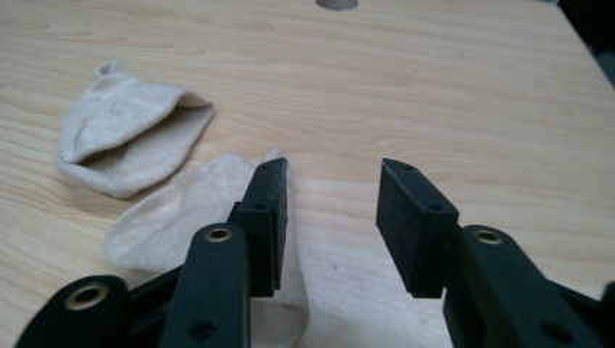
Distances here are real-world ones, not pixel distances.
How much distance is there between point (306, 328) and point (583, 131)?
0.227 m

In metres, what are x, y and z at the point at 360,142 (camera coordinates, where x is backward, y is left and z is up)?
(-0.200, -0.034, 0.020)

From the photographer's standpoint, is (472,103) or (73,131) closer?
(73,131)

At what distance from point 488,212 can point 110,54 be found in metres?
0.312

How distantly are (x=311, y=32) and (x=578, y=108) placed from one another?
22.7 centimetres

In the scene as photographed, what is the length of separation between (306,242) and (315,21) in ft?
0.832

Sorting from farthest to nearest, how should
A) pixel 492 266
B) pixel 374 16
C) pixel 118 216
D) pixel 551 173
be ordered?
pixel 374 16 > pixel 551 173 > pixel 118 216 > pixel 492 266

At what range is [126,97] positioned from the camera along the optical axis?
19.1 cm

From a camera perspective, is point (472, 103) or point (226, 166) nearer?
point (226, 166)

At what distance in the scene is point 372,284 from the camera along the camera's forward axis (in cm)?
13.8

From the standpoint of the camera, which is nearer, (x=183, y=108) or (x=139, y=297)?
(x=139, y=297)

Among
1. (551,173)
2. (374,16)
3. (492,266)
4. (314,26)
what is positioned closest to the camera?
(492,266)

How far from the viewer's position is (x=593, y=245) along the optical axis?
15.5 cm

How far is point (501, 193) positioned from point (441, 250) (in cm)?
12.9

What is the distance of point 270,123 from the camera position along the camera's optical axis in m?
0.210

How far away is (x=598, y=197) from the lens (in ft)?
0.573

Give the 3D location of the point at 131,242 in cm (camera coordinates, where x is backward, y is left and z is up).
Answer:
(-14.9, 8.3, -3.3)

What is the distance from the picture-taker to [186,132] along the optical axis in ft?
0.664

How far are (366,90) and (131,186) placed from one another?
0.171 metres

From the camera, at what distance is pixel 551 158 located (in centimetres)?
19.5

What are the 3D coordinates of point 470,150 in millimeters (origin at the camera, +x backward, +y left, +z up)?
(-198, -103, 15)

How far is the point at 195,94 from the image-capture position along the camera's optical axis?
19.7 centimetres

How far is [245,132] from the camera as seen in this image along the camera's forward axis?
0.205 meters
